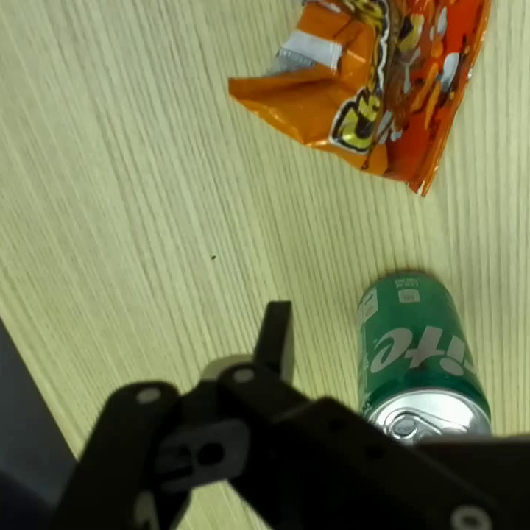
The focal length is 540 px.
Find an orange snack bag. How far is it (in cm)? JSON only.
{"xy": [359, 94], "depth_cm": 21.0}
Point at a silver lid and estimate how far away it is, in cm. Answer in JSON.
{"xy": [425, 413], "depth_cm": 22.2}
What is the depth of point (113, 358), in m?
0.333
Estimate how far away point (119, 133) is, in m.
0.272
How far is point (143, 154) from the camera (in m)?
0.277
